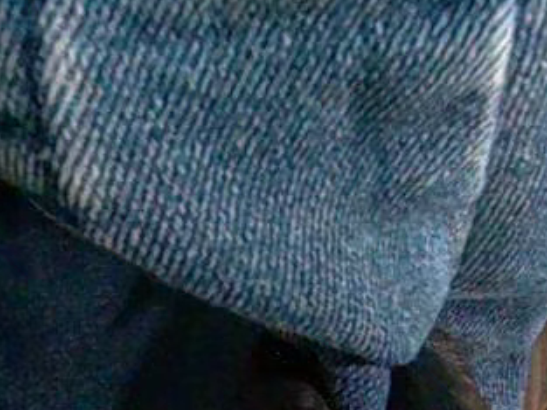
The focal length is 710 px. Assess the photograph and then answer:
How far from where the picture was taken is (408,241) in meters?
0.06

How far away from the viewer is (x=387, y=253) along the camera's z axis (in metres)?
0.06

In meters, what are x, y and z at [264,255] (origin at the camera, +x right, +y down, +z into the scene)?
(-0.001, 0.004, 0.062)

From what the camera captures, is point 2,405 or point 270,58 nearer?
point 270,58

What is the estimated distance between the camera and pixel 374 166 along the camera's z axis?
62 millimetres

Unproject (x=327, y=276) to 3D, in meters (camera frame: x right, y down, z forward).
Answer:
(0.005, 0.007, 0.064)

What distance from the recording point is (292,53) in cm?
5.9

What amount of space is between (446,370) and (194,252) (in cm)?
3.2

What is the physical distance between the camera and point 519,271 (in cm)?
7.2

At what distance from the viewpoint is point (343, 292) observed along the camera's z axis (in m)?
0.06

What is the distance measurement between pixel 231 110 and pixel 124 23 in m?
0.01

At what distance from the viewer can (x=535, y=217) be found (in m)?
0.07

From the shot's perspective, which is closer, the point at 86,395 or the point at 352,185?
the point at 352,185

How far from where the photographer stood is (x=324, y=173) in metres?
0.06

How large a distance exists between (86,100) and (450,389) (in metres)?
0.04

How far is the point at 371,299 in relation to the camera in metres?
0.06

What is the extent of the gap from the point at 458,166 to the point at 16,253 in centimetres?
7.9

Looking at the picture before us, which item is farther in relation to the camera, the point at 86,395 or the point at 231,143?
the point at 86,395

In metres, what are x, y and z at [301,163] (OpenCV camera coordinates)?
(0.002, -0.003, 0.061)

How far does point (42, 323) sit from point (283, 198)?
65 millimetres
